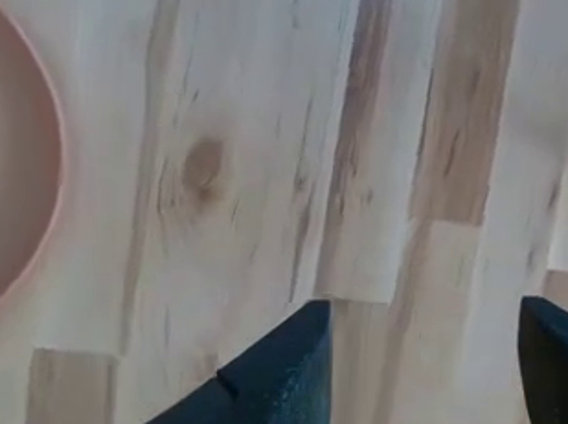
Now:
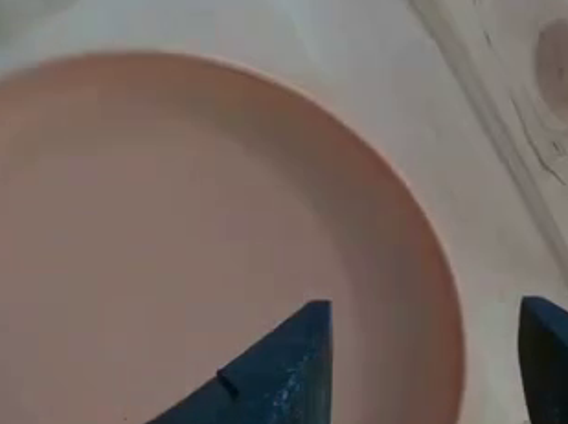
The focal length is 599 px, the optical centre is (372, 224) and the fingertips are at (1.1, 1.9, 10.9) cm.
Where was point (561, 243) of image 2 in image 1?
[138, 258]
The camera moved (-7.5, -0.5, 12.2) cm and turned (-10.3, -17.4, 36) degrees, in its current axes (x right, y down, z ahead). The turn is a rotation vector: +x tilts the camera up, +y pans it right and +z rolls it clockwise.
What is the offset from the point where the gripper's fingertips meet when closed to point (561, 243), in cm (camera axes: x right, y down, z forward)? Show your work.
In image 1: (138, 258)
Lens distortion: small
Without the rotation = (138, 258) rotated by (10.3, 17.4, -36) degrees = (349, 226)
Parallax in x = 349 - 561 = -212 px
Pixels from centre = 349 - 372 = -23 px
Depth = (focal length * move right - pixels from centre * move ahead) / parallax = (599 * (-7.5) - (-23) * 12.2) / (-212) = (-4492.5 - (-280.6)) / (-212) = -4211.9 / (-212) = 19.9 cm
Right of the camera = (x - centre x) * depth / focal length = (561 - 372) * 19.9 / 599 = 6.3 cm
Down from the camera = (y - centre y) * depth / focal length = (243 - 224) * 19.9 / 599 = 0.6 cm
From the fingertips = (right, down, depth) - fingertips = (6.3, 0.6, 19.9) - (1.1, 1.9, 10.9) = (5.2, -1.3, 9.0) cm
Between the fingers? no
